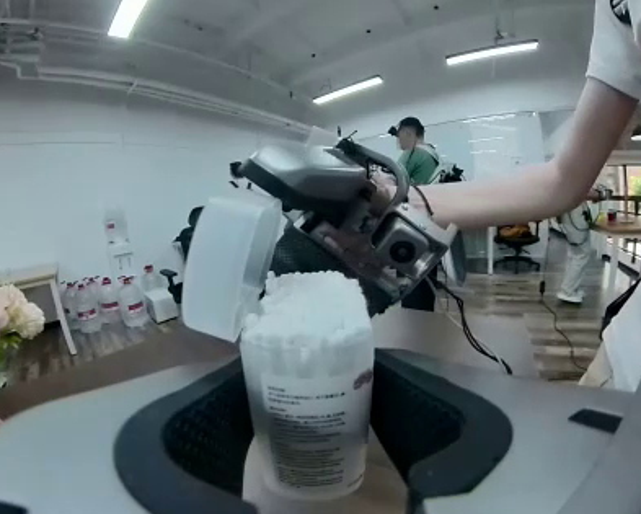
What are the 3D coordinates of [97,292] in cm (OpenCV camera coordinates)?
(-227.0, 42.4, 198.7)

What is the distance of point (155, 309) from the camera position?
208.1cm

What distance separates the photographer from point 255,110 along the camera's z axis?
3267 mm

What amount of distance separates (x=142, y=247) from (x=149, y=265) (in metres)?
0.233

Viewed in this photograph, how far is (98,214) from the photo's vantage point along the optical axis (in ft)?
7.000

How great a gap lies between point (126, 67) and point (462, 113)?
16.609 feet

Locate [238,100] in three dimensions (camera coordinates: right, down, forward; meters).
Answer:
(-1.326, -2.551, 3.429)

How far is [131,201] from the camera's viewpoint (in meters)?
2.434

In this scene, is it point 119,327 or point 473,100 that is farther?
point 473,100

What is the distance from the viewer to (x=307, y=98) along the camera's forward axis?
354.0 centimetres

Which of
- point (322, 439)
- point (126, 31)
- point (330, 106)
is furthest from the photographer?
point (330, 106)

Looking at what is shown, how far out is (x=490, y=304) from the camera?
2261 mm

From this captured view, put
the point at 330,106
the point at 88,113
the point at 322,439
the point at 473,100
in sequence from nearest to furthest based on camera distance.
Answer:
the point at 322,439 → the point at 88,113 → the point at 473,100 → the point at 330,106

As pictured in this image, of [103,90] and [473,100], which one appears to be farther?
[473,100]

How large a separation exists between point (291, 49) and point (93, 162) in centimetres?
320.0

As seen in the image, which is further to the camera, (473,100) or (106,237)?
(473,100)

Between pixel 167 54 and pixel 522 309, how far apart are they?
5186mm

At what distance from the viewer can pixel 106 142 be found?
210.1cm

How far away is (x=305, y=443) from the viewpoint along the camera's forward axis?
80 mm

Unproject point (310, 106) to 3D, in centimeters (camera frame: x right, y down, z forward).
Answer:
(-18.9, -323.9, 474.8)

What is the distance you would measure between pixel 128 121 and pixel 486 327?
3739 mm

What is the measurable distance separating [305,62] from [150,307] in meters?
4.231

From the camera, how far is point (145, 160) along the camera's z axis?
2523 millimetres
